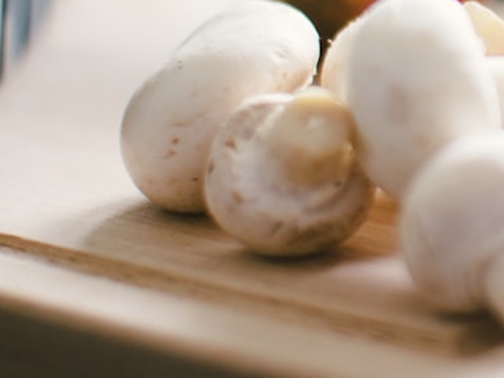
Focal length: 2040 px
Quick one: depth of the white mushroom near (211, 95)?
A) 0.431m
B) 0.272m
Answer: A
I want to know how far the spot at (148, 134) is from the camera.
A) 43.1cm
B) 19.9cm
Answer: A
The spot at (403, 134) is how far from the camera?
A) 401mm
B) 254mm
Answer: A
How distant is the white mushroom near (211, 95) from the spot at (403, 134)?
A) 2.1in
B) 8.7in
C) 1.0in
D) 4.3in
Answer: A
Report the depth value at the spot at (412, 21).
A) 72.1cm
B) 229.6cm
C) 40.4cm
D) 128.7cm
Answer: C
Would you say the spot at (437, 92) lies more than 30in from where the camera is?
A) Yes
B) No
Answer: B
